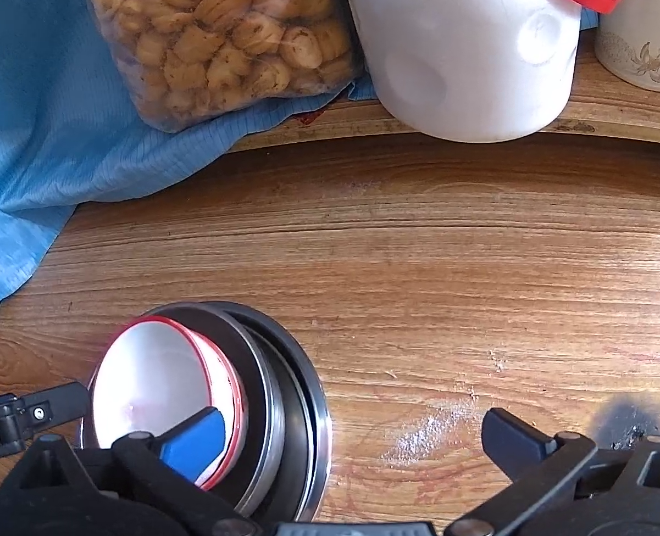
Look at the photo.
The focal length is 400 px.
Of the surface at x=315, y=242 and the surface at x=473, y=309, the one sitting further away is the surface at x=315, y=242.
The range from the camera to the wood-grain worktop at x=458, y=272 is two hundred thirty-four millimetres.
Between the surface at x=77, y=16 and the surface at x=260, y=376, the greater distance from the camera belongs to the surface at x=77, y=16.
The straight-line distance between the surface at x=584, y=229 and the wood-grain worktop at x=458, y=272 is ninety-one millimetres.
Behind the surface at x=584, y=229, at a greater camera distance, sits the surface at x=126, y=318, by seventy-two millimetres.
From the viewpoint of this photo, the surface at x=363, y=370 is two hundred twenty millimetres away.
